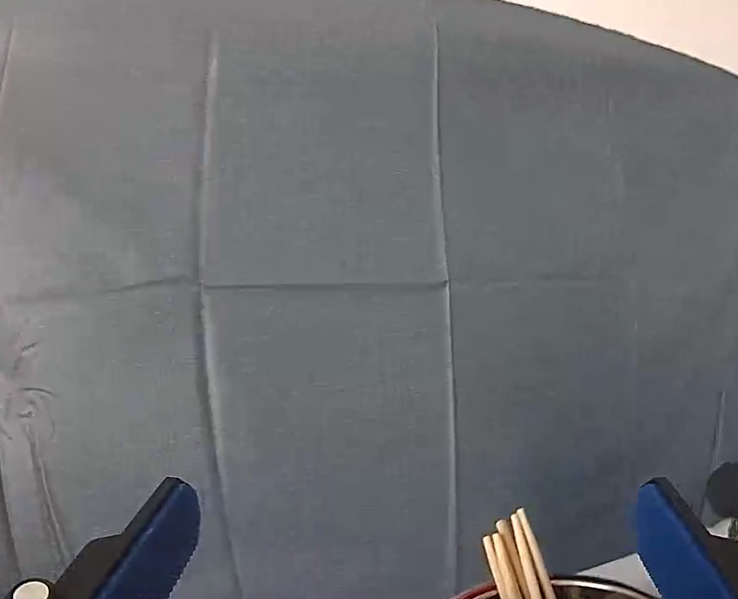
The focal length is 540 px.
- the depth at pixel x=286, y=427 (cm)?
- Looks like 41.8 cm.
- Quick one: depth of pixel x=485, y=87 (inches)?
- That's 18.9 in.
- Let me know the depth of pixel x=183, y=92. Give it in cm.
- About 41.4 cm.
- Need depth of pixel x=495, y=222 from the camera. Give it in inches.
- That's 18.6 in.
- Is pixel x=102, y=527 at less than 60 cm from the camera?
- Yes.
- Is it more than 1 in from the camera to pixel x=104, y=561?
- Yes.
